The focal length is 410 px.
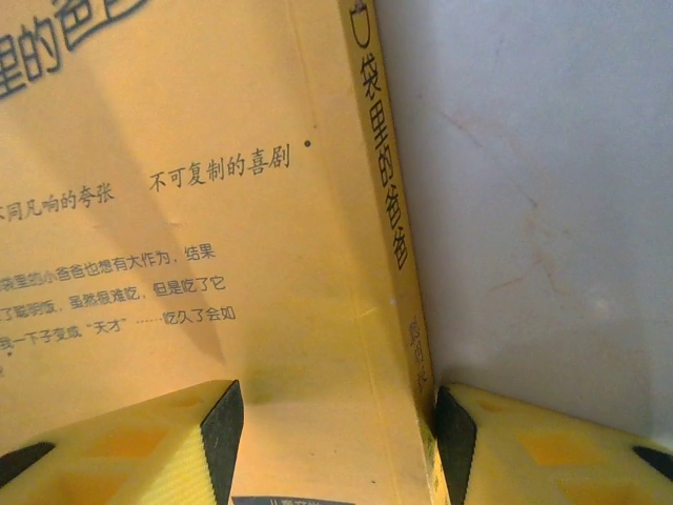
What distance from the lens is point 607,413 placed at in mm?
68

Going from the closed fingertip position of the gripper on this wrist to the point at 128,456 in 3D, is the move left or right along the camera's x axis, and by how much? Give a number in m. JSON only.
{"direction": "left", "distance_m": 0.032}

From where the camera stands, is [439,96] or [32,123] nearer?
[439,96]

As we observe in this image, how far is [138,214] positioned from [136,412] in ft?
0.135

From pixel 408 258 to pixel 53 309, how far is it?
0.098 meters

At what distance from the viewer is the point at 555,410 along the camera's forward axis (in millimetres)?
74

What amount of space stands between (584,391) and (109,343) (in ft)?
0.356

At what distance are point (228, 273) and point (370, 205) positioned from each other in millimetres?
35

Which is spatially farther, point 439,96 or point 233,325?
point 233,325

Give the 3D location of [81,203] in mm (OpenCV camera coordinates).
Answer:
(-59, -11, 95)

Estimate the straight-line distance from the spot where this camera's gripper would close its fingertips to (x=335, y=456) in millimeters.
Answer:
14

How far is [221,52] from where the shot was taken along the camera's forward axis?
71 millimetres

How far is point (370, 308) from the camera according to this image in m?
0.078

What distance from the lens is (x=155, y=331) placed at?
0.101 meters

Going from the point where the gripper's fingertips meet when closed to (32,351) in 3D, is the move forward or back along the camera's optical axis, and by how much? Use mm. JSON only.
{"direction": "forward", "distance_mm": 27}

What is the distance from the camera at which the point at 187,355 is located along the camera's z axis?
0.328 ft

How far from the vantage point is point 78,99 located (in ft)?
0.278

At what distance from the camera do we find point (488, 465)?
2.55 inches

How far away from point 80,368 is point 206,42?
9.6 centimetres

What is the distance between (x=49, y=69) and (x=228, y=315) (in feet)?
0.208

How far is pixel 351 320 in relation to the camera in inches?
3.19

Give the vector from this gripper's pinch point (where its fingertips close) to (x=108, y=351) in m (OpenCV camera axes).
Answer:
(-0.061, -0.007, 0.015)

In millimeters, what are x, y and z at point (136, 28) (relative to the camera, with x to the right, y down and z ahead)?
(-36, -41, 75)

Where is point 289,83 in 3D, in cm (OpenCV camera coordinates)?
(-0.7, -2.8, 6.9)
